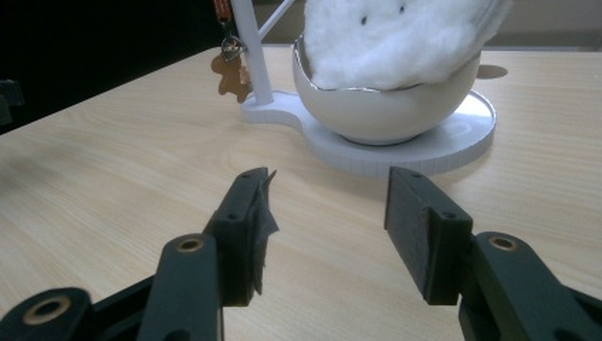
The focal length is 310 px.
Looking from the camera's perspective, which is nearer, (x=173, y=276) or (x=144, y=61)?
(x=173, y=276)

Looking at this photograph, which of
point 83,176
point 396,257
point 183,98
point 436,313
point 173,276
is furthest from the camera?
point 183,98

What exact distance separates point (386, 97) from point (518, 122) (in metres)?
0.160

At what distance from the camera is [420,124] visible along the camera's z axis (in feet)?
0.669

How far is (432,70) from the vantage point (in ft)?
0.518

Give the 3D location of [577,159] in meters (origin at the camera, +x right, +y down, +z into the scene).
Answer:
(0.196, -0.008, 0.216)

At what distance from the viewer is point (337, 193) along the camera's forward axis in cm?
22.2

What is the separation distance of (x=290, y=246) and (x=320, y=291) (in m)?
0.037

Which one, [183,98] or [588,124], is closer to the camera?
[588,124]

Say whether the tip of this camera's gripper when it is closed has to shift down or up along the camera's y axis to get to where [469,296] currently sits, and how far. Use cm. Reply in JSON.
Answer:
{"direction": "down", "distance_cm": 2.1}

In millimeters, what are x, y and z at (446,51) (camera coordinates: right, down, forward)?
(71, -58, 149)

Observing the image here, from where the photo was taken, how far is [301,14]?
171.4 centimetres

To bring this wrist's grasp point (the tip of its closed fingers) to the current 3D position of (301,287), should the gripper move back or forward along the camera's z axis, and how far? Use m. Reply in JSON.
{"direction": "forward", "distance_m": 0.054}

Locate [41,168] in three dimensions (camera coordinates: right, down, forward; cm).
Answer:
(-27.1, -0.4, 32.1)

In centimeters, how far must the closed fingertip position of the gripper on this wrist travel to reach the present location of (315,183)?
12.3

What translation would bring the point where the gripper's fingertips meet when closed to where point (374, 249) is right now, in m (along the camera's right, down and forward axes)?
(0.034, 0.037, 0.067)

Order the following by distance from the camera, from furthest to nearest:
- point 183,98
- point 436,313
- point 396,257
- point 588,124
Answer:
point 183,98 → point 588,124 → point 396,257 → point 436,313

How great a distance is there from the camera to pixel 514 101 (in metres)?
0.298

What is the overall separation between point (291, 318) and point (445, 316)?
0.073m

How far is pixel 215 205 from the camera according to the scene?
23.2 cm

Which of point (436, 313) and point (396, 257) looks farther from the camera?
point (396, 257)

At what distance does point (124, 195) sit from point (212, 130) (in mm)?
114

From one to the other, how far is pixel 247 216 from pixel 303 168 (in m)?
0.179

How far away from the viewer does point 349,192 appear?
22.1 centimetres

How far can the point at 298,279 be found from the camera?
0.561 ft

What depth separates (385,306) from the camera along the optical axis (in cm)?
15.2

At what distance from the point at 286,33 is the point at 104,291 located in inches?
74.32
